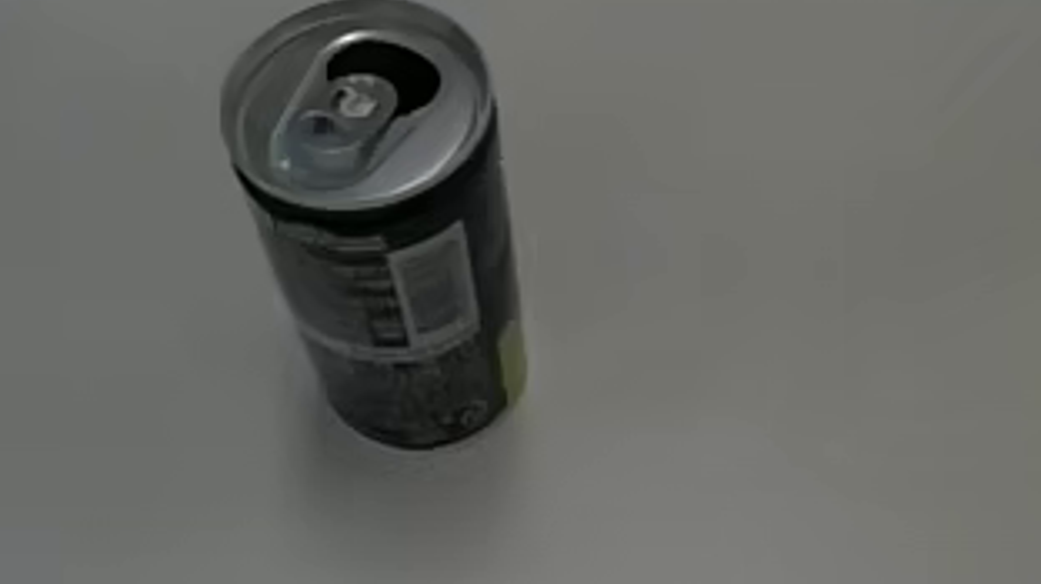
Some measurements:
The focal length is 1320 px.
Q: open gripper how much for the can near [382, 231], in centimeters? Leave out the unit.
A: 4.9
